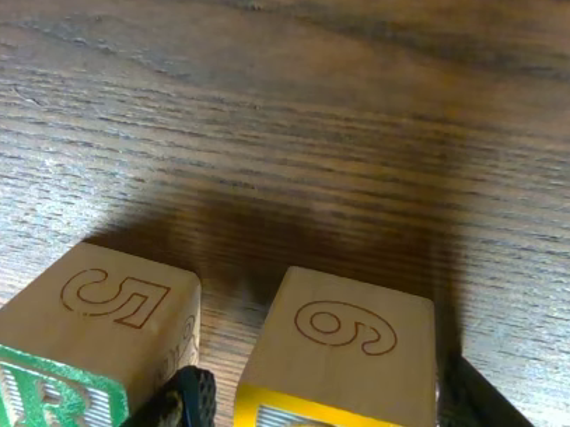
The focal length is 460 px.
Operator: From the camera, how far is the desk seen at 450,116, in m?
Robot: Maybe 0.072 metres.
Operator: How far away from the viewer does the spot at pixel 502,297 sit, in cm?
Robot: 8.4 centimetres or so.
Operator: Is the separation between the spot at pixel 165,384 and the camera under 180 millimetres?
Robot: yep
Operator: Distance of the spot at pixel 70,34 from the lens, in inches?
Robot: 3.3 inches or so.
